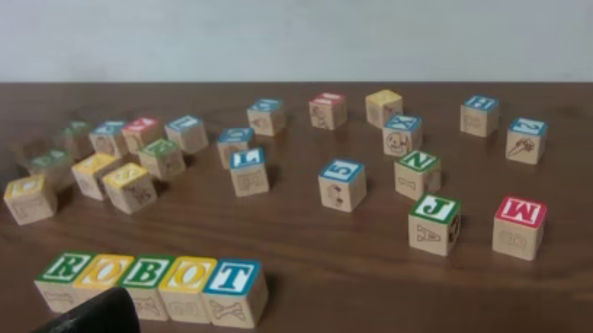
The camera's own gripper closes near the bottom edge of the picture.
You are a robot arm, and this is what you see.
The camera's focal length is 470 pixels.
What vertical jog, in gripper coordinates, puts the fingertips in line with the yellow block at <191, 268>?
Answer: Down: 0.125 m.
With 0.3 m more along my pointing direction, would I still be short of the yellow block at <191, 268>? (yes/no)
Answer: No.
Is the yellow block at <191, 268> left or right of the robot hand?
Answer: left
